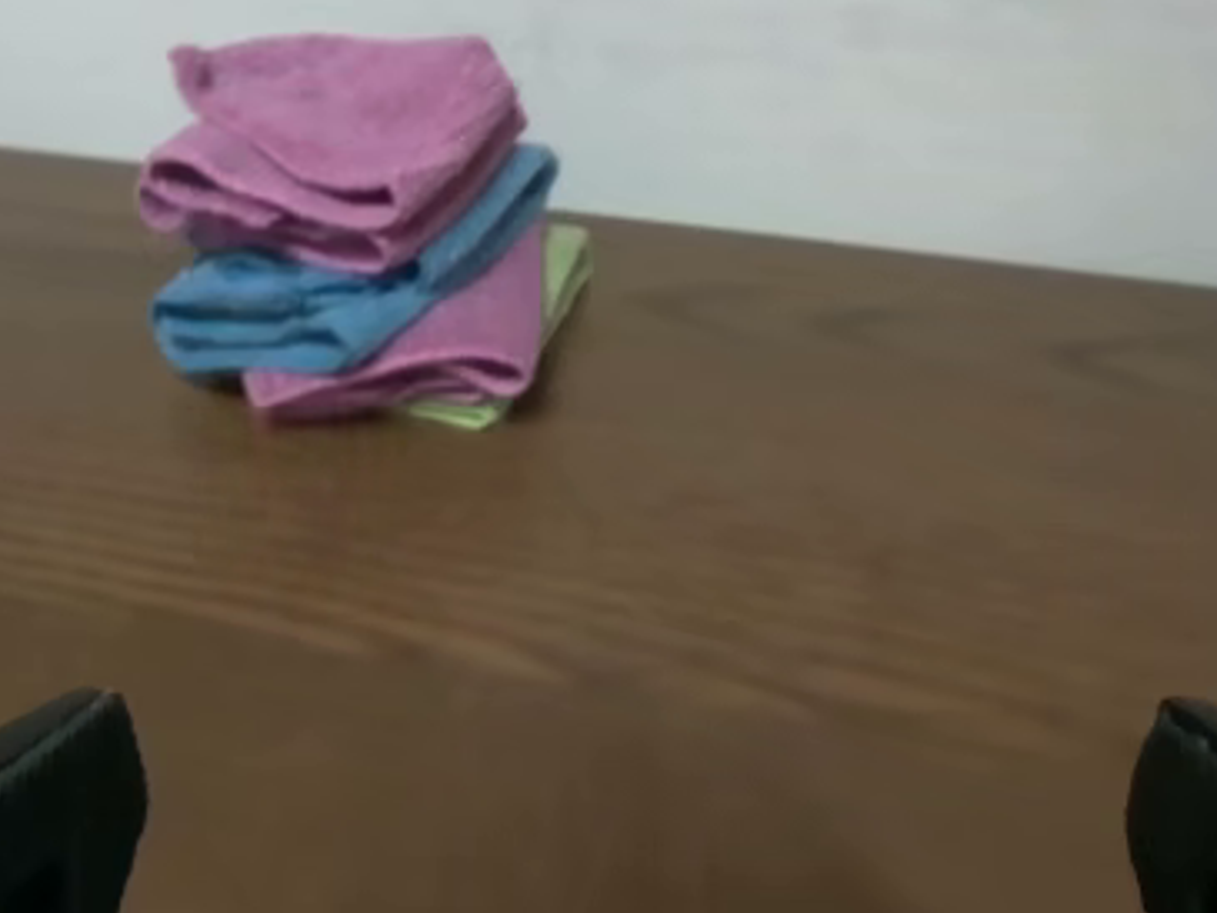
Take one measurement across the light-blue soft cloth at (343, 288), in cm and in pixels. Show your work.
Real size ≈ 15.6 cm
Edge pixels: (164, 350), (527, 225)
Apparent size = sqrt((527 - 164)^2 + (350 - 225)^2) = 384 px
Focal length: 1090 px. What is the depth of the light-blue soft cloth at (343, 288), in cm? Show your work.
Depth = focal length * real size / apparent size = 1090 * 15.6 / 384 = 44.3 cm
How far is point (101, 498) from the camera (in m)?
0.384
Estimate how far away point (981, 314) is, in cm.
55.7
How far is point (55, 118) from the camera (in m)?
0.686
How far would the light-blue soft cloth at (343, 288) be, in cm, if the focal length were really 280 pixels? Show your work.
Depth = focal length * real size / apparent size = 280 * 15.6 / 384 = 11.4 cm
